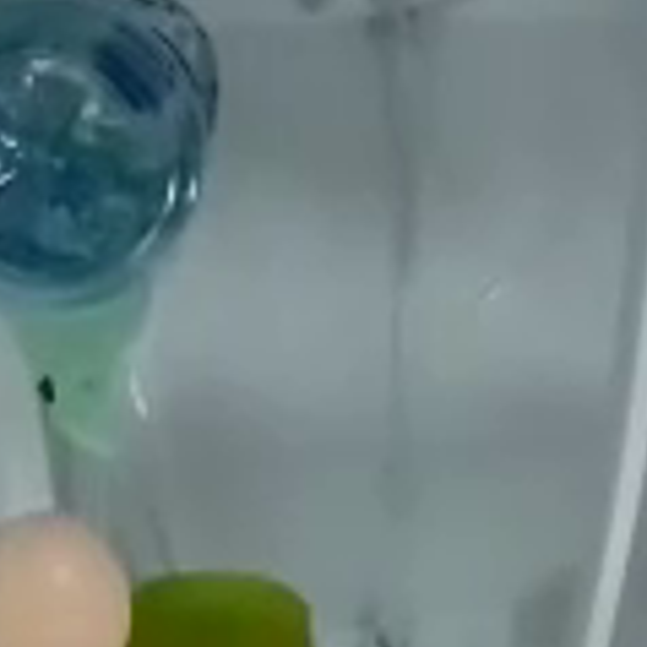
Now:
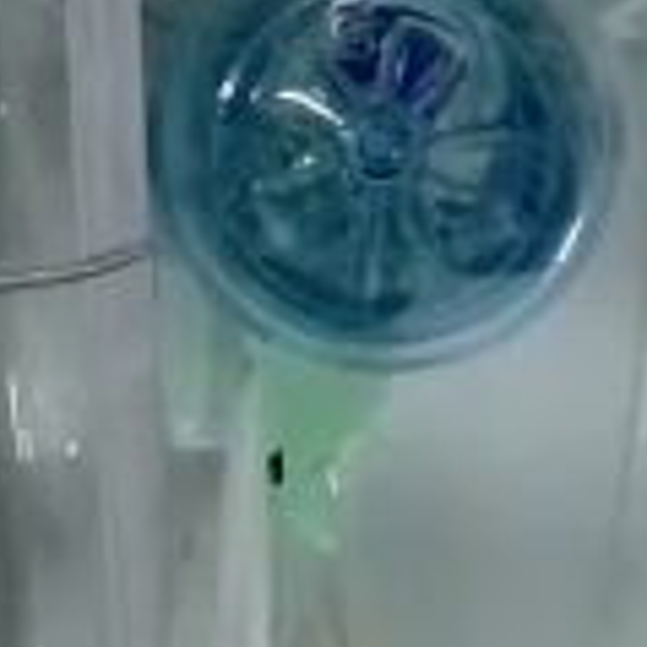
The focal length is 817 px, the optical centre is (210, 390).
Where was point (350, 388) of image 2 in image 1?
[83, 325]
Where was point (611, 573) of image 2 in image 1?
[392, 474]
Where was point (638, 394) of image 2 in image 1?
[400, 318]
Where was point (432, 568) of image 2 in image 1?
[235, 480]
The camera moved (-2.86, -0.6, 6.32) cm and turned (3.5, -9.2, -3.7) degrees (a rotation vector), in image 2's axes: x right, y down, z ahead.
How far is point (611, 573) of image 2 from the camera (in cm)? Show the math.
Match in image 1: (392, 474)
Lens distortion: too large to triangulate
Depth by eye ≈ 41.4 cm
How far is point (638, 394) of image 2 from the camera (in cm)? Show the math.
Match in image 1: (400, 318)
Lens distortion: too large to triangulate
Depth by eye ≈ 38.4 cm
